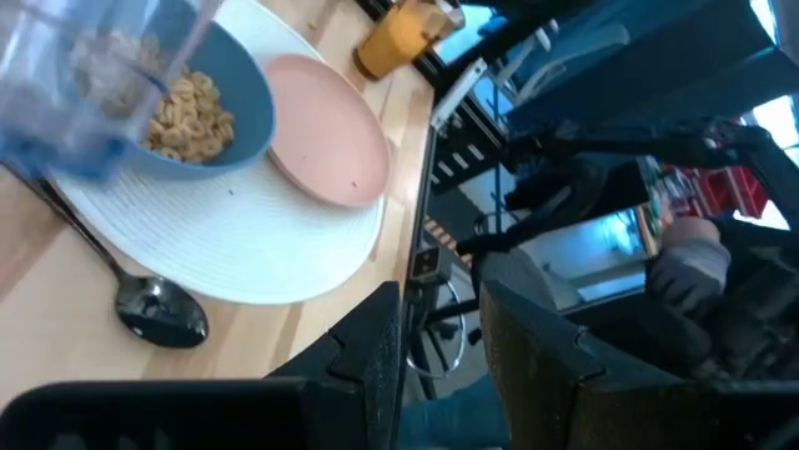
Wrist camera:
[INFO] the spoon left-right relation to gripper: Left
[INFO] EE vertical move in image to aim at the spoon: Down
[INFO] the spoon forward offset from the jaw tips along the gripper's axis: 14.8 cm
